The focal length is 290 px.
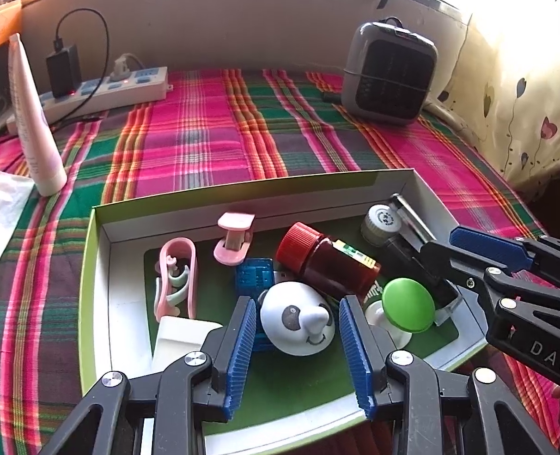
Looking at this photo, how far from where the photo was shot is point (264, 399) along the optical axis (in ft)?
0.406

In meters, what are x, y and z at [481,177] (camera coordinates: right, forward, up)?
(0.267, 0.305, 0.068)

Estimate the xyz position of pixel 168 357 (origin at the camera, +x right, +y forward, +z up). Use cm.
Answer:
(-5.1, 11.3, -5.9)

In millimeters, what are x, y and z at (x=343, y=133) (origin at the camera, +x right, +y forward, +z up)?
(73, 310, 109)

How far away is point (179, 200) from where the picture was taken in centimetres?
16.7

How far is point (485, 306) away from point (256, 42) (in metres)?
0.504

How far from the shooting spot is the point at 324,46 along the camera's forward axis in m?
0.440

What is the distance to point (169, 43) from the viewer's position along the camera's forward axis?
396 millimetres

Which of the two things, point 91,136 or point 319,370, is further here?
point 91,136

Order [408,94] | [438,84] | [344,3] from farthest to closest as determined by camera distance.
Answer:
[438,84] > [344,3] > [408,94]

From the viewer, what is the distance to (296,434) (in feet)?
0.369

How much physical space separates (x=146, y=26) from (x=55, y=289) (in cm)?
45.5

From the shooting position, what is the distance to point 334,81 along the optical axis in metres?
0.438

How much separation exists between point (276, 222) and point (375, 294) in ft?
0.275

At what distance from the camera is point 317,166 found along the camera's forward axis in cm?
25.7

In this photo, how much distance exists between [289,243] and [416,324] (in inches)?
3.24

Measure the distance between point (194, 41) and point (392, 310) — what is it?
0.501 metres

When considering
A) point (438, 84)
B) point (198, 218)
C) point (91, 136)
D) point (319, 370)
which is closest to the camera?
point (319, 370)

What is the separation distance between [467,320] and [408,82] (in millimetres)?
288

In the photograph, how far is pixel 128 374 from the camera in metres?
0.120

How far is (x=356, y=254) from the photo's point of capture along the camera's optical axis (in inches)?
6.05

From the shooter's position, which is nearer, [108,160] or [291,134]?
[108,160]

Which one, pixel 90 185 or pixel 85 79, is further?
pixel 85 79
